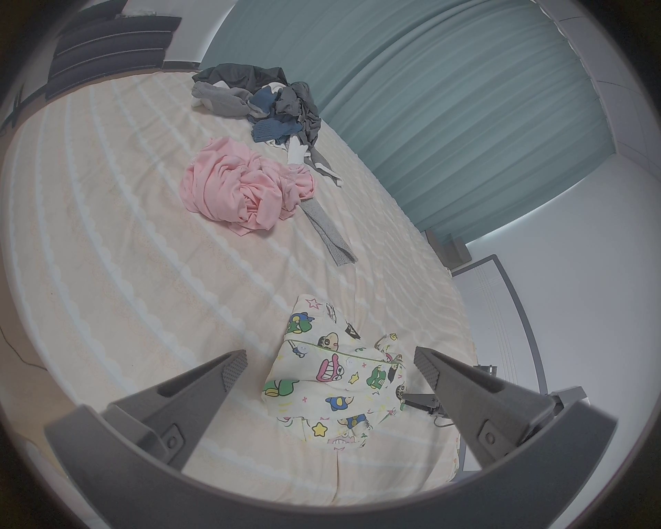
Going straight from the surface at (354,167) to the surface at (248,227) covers 79.7 centimetres.
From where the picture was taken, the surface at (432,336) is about 63.4 centimetres away.
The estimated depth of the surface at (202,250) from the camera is 23.4 centimetres.
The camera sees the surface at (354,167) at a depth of 88.6 centimetres.
